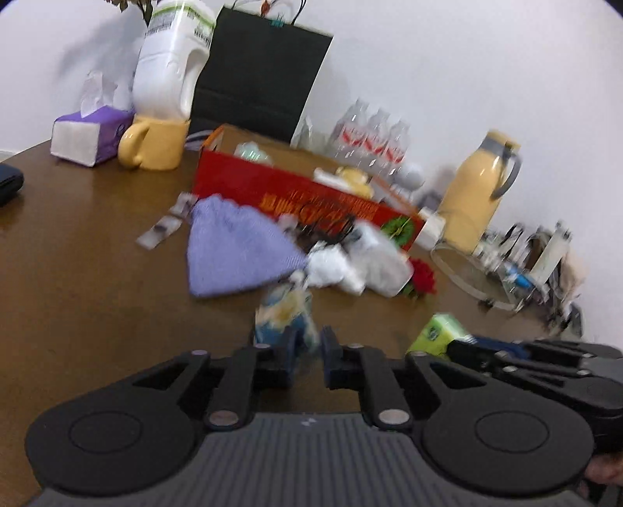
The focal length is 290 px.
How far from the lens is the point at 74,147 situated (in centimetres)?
29.1

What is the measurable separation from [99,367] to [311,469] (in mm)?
151

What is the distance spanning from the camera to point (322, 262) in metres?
0.285

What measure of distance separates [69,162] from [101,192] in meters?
0.126

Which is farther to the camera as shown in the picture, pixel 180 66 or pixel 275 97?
pixel 275 97

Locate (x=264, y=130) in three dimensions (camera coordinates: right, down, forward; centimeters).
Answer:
(-9.7, -27.7, 56.7)

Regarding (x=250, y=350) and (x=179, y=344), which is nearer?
(x=250, y=350)

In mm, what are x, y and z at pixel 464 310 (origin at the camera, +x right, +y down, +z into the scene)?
(222, 71, 375)

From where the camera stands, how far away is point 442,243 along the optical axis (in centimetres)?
62.4

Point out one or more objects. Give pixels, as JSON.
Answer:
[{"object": "blue-and-white packet", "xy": [284, 316]}]

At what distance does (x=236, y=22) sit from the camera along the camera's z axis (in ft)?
1.431

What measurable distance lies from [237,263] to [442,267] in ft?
1.268

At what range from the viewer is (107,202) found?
265mm

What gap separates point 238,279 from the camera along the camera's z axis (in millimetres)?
230

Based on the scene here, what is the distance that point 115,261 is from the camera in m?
0.202

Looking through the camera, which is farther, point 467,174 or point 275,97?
point 467,174

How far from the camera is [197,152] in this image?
0.519 m

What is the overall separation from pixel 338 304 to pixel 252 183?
0.175m
